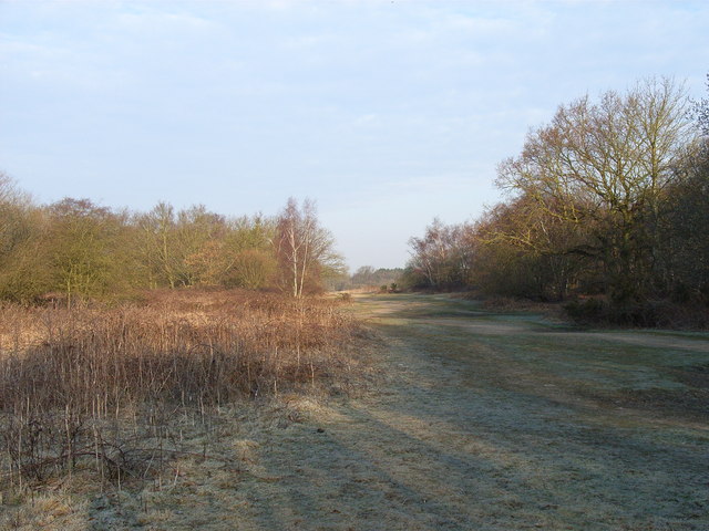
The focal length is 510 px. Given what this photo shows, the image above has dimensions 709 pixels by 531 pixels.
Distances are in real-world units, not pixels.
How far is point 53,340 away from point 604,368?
9.63 m

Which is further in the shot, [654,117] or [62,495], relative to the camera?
[654,117]

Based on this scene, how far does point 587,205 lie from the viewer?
2236 cm

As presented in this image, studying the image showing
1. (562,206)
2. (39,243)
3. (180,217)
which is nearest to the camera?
(39,243)

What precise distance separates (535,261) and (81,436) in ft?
88.2

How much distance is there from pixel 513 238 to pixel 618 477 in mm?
19388

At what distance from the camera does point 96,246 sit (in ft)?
62.6

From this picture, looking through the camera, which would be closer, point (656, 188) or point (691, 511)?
point (691, 511)

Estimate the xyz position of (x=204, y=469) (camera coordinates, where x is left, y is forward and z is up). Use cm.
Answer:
(128, 440, -175)

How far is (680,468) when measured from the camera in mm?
4387

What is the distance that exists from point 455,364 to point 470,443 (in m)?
5.59

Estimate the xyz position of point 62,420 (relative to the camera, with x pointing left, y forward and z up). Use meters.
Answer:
(3.13, 5.52, -1.67)

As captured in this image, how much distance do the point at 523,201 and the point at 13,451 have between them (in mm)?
22173

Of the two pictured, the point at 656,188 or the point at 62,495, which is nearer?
the point at 62,495

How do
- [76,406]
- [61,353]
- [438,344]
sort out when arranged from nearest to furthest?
1. [76,406]
2. [61,353]
3. [438,344]

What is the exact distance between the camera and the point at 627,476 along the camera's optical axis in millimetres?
4207

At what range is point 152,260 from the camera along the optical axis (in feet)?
116

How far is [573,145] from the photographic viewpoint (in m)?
21.3

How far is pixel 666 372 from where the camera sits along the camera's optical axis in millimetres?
9477

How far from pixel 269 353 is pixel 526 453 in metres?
4.55

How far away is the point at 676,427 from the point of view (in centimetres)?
579

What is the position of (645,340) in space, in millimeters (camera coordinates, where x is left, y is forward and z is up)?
(-8035, 14203, -2066)

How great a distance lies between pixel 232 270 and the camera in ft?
117
